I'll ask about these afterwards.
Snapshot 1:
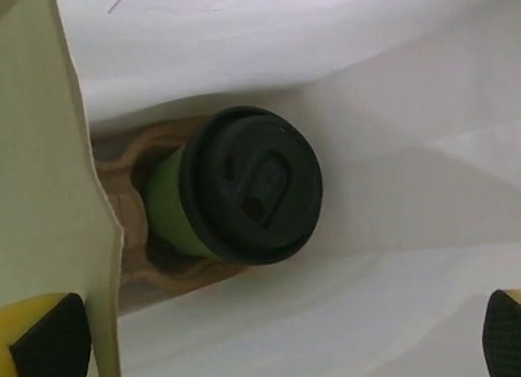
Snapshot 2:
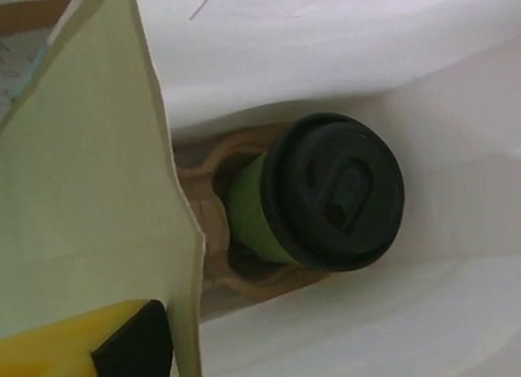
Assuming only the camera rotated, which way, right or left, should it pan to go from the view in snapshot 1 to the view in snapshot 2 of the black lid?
left
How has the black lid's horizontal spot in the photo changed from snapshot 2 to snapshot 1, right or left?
left
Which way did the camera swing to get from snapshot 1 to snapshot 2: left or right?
left
